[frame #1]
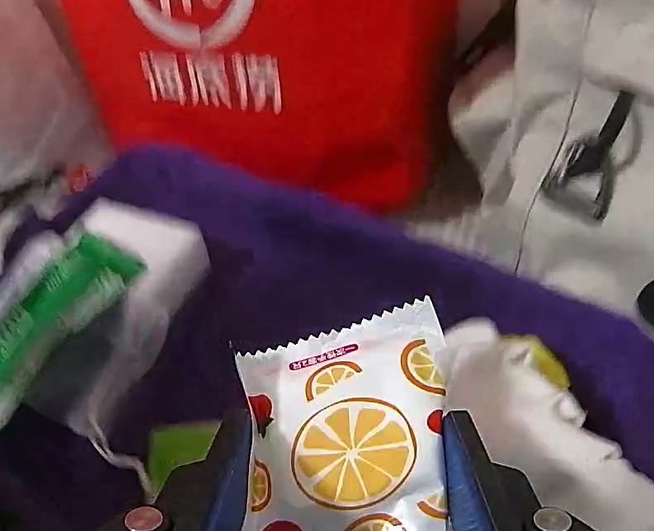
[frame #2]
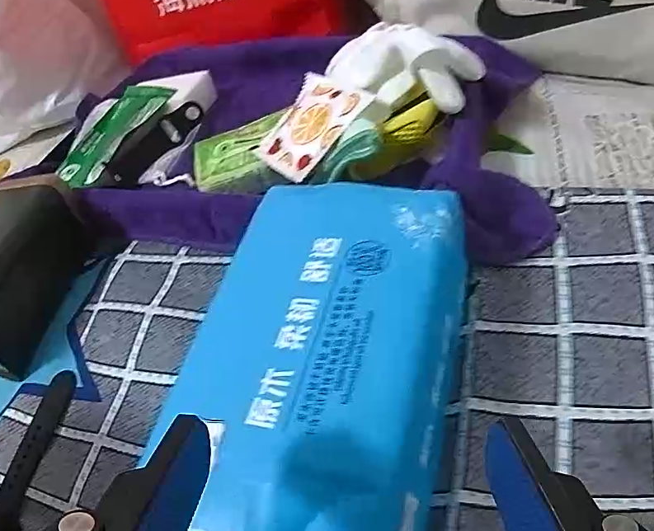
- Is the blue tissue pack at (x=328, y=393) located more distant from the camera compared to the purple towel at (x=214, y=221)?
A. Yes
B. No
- B.
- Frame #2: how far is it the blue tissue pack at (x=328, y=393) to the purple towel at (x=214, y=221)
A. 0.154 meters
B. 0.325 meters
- A.
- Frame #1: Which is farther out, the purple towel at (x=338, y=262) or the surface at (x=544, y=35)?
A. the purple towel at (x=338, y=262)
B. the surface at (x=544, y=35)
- A.
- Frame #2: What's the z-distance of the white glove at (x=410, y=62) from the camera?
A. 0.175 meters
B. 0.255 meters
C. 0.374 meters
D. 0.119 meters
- B.
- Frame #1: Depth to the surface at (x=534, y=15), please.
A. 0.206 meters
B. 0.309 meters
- A.
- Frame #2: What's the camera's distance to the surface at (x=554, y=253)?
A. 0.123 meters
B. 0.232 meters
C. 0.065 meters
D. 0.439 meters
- B.
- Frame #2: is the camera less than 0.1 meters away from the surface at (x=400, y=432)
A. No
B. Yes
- A.
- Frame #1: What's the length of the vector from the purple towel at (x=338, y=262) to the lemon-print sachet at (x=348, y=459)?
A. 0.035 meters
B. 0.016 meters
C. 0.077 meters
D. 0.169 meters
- D.
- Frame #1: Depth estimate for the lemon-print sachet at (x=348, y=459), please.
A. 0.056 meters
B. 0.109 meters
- B.
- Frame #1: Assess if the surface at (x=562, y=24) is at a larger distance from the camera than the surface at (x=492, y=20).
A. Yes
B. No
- B.
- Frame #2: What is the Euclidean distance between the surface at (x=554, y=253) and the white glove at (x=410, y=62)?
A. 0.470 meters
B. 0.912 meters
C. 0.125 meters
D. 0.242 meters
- C.
